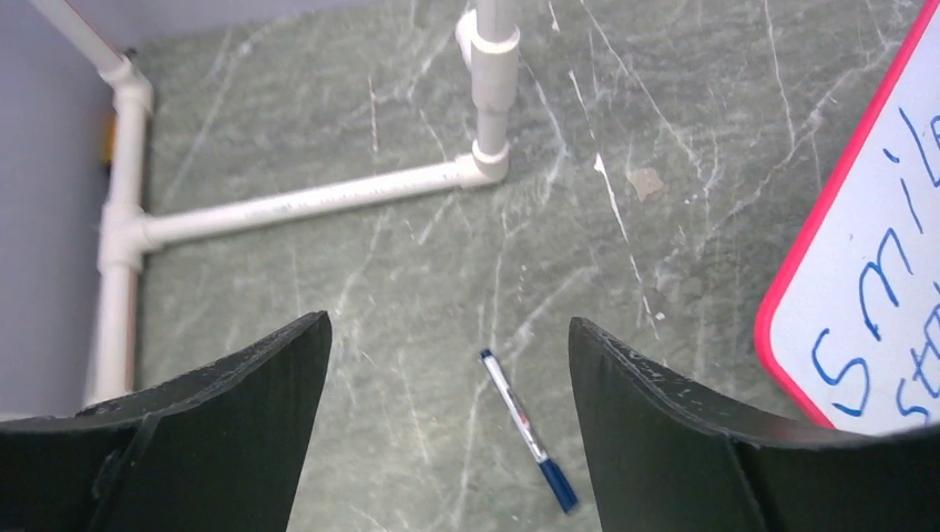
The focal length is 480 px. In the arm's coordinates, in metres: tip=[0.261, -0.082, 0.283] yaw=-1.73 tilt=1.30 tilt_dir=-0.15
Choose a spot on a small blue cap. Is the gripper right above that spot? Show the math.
Small blue cap: at (550, 468)
Going straight down, the gripper lands at: (471, 422)
Offset right in the picture ≈ 0.062 m
Offset up in the picture ≈ -0.036 m
Picture right, in the arm's axes = (cos(yaw), sin(yaw)) = (cos(-1.73), sin(-1.73)) = (-0.159, -0.987)
Picture up, in the arm's axes = (-sin(yaw), cos(yaw)) = (0.987, -0.159)
Move = offset right · picture right + offset up · picture up = 0.062 · (-0.159, -0.987) + (-0.036) · (0.987, -0.159) = (-0.045, -0.055) m
Target = tip + move = (0.261, -0.082) + (-0.045, -0.055) = (0.216, -0.137) m
Distance to move = √((-0.045)² + (-0.055)²) = 0.071 m
Lined up (within 0.02 m)? 0.071 ≥ 0.02, so no
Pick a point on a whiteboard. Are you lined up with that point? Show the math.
Whiteboard: at (847, 331)
Going straight down, the gripper lands at: (471, 422)
Offset right in the picture ≈ 0.216 m
Offset up in the picture ≈ 0.034 m
Picture right, in the arm's axes = (cos(yaw), sin(yaw)) = (cos(-1.73), sin(-1.73)) = (-0.159, -0.987)
Picture up, in the arm's axes = (-sin(yaw), cos(yaw)) = (0.987, -0.159)
Move = offset right · picture right + offset up · picture up = 0.216 · (-0.159, -0.987) + 0.034 · (0.987, -0.159) = (-0.001, -0.219) m
Target = tip + move = (0.261, -0.082) + (-0.001, -0.219) = (0.260, -0.301) m
Distance to move = √((-0.001)² + (-0.219)²) = 0.219 m
Lined up (within 0.02 m)? 0.219 ≥ 0.02, so no
